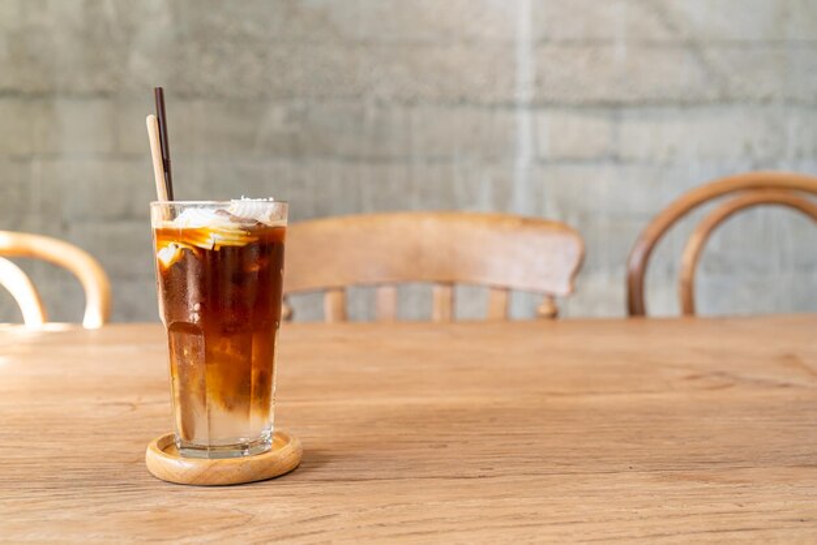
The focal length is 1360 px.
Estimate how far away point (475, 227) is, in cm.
185.9
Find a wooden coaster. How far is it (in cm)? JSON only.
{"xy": [222, 467], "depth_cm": 80.3}
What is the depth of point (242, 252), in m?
0.852
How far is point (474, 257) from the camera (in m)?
1.849
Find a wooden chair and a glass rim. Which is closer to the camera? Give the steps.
Wooden chair: pixel (431, 260), depth ≈ 185.0 cm
Glass rim: pixel (215, 202), depth ≈ 83.3 cm
Compare the depths: 83.3 < 185.0
Closer: glass rim
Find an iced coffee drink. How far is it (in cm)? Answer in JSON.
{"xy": [219, 320], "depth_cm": 85.6}
